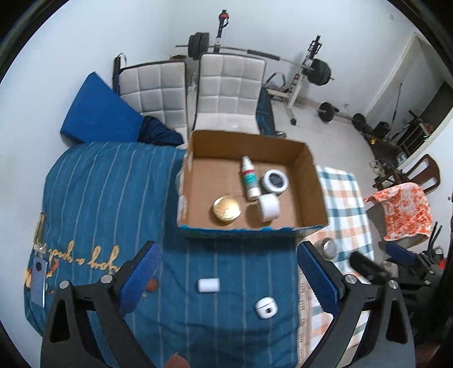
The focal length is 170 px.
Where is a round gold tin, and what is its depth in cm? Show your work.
Pixel: (226, 211)
Endpoints: (217, 199), (235, 219)
Size in pixels = sqrt((235 - 217)**2 + (219 - 199)**2) = 27 px
Real size ~ 6.5 cm
Depth = focal length * real size / size in pixels = 170 * 6.5 / 27 = 40.9 cm
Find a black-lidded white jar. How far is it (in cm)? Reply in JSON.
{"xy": [275, 181], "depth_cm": 47.5}
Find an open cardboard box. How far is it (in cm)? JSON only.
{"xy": [311, 181], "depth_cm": 43.6}
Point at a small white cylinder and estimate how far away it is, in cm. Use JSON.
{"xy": [209, 285], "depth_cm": 34.1}
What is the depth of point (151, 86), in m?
0.722
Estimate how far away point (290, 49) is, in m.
1.404
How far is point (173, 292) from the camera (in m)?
0.336
